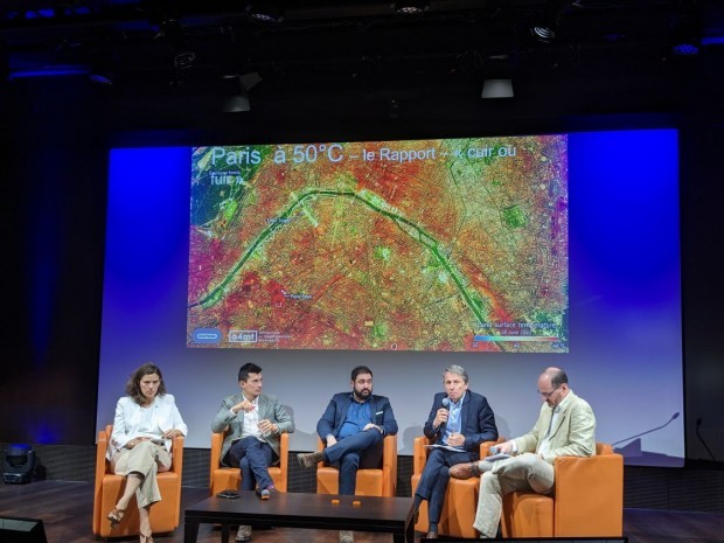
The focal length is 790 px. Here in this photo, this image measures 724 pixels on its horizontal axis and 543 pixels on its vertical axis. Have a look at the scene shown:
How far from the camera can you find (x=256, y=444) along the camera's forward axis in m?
5.55

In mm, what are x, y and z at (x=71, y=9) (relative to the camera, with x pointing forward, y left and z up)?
(6105, 2247, 2026)

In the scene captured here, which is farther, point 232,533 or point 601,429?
point 601,429

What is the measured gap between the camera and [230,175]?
7039 mm

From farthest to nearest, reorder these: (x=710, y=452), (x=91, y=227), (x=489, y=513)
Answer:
(x=91, y=227)
(x=710, y=452)
(x=489, y=513)

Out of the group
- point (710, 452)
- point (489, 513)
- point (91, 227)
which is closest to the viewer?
point (489, 513)

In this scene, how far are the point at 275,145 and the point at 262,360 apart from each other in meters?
1.91

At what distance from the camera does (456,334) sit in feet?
21.6

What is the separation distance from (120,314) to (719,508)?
17.5 feet

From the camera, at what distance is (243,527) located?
5.11 m

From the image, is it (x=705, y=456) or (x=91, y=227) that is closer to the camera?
(x=705, y=456)

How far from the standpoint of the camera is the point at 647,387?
6391 millimetres

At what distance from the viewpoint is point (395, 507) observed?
4297 millimetres

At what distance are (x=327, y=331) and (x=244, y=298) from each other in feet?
2.59

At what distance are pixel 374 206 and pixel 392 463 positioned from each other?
2.23 m

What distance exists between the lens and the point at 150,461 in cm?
506

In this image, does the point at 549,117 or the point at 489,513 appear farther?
the point at 549,117

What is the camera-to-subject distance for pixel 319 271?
6824 mm

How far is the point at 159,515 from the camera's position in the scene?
523cm

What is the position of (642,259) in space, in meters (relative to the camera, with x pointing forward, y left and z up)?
(6.48, -2.31, 0.10)

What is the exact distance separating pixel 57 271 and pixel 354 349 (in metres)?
2.93

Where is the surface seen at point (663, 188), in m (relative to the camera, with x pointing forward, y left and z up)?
(6.48, -2.48, 0.68)

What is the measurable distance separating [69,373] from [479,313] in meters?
3.81
